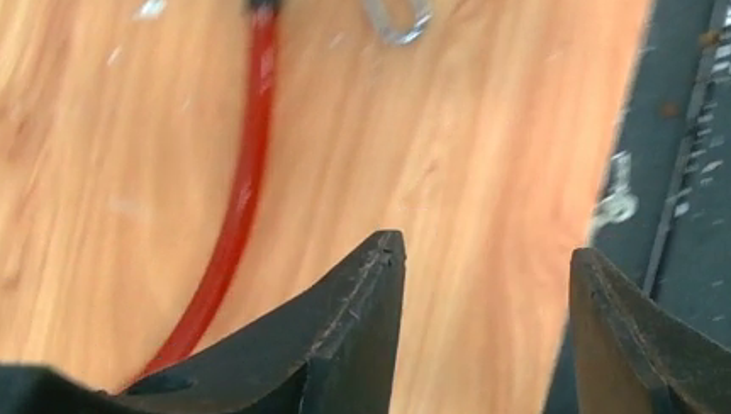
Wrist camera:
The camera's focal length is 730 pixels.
1. What is the distance between the camera and the surface at (711, 109)? I need it in cm. Tell me briefly.
Roughly 33.0cm.
2. What is the distance between the camera and the surface at (440, 70)? I need it in cm. Tell me briefly.
Roughly 34.1cm.
3. What is the distance between the camera and the surface at (531, 163)? I need it in cm. Tell me briefly.
Roughly 34.0cm.
4. What is the distance between the camera and the surface at (470, 177)? I need it in cm. Tell me briefly.
Roughly 34.4cm.
5. What is the distance between the camera and the surface at (24, 109)? I need it in cm. Tell me briefly.
Roughly 36.5cm.
